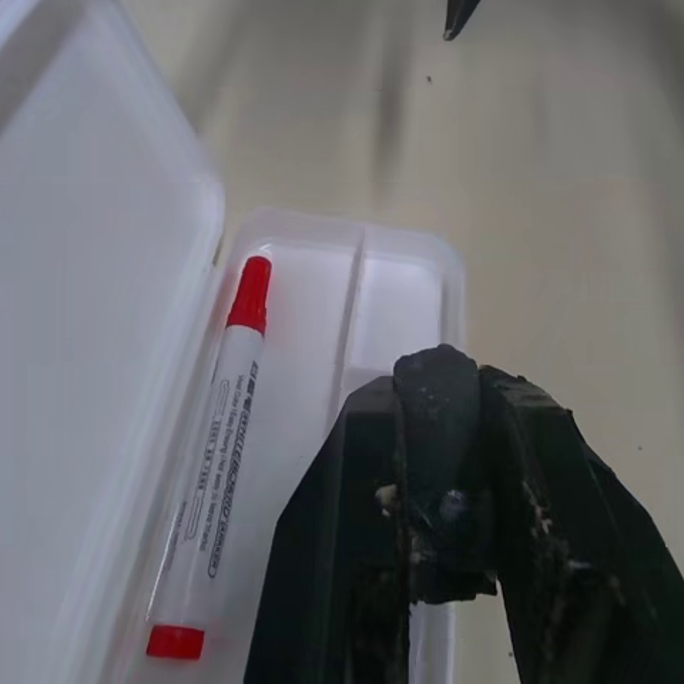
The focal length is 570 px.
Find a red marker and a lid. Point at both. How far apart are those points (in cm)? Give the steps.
Red marker: at (184, 602), depth ≈ 14.3 cm
Lid: at (80, 200), depth ≈ 13.7 cm
Difference across the image ≈ 10.5 cm
Depth difference = 14.3 - 13.7 = 0.6 cm
Total distance = sqrt(difference across the image^2 + depth difference^2) = sqrt(10.5^2 + 0.6^2) = 10.5 cm
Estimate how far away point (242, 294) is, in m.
0.191
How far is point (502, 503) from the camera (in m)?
0.073
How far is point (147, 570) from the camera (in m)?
0.149
